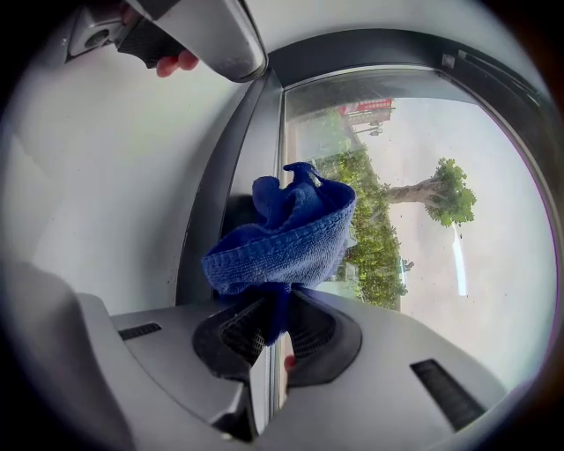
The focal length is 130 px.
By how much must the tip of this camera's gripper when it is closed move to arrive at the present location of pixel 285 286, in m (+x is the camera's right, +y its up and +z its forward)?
(0.009, 0.009, -0.022)

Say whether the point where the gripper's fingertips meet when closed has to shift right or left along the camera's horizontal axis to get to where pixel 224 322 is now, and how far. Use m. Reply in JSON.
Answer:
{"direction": "left", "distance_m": 0.021}

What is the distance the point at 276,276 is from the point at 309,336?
0.146ft

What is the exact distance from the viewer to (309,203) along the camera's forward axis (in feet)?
0.291

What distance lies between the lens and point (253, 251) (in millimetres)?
70

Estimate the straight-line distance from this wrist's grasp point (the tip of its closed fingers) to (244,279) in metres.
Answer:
0.043

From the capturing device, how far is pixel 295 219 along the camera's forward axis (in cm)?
8.1

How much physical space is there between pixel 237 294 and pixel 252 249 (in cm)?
3.6

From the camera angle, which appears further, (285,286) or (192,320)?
(285,286)

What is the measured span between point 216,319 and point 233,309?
1.2cm

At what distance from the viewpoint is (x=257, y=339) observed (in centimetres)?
7.4

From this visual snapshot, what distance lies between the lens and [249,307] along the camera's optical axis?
0.070 meters

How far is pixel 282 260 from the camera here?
2.92 inches

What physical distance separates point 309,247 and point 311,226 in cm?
1.3

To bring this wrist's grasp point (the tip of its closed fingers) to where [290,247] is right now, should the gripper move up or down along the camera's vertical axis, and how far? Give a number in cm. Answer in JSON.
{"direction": "up", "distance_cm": 3.8}

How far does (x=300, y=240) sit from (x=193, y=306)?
7.4 cm

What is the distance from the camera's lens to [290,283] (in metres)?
0.086

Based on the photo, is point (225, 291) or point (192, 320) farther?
point (225, 291)

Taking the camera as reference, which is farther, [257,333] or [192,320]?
[257,333]

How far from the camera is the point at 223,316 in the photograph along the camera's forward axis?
5.6cm

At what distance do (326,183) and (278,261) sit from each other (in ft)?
0.227

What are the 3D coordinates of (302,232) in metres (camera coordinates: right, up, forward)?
(0.012, -0.006, 0.075)

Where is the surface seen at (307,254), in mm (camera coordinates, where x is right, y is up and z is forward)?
(16, -19, 78)

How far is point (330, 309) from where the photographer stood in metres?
0.061

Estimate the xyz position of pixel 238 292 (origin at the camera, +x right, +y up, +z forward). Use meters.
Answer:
(-0.027, -0.044, 0.075)
